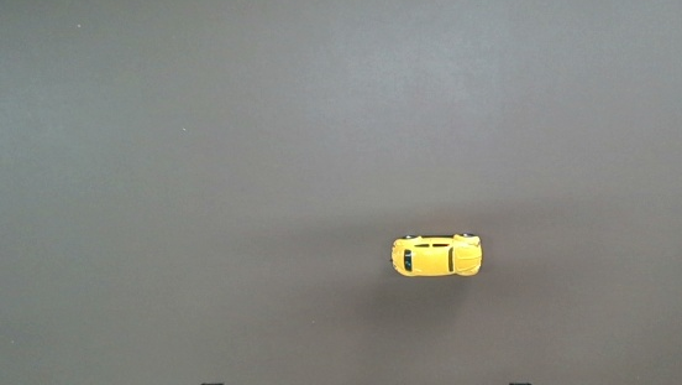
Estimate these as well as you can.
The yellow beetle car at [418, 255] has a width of 4.6 cm.
